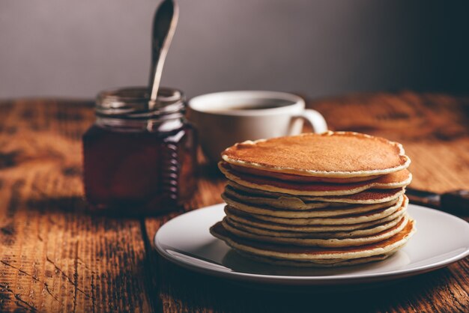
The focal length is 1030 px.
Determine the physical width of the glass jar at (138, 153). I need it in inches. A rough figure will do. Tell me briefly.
Best guess: 3 inches.

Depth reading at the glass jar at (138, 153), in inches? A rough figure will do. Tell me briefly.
Looks like 30 inches.

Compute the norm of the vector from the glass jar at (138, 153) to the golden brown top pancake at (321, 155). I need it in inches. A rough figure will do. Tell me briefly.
About 7 inches apart.

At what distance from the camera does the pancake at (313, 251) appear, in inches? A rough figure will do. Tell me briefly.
The pancake at (313, 251) sits about 24 inches away.

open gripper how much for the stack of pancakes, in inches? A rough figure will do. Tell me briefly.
Around 4 inches, I'd say.

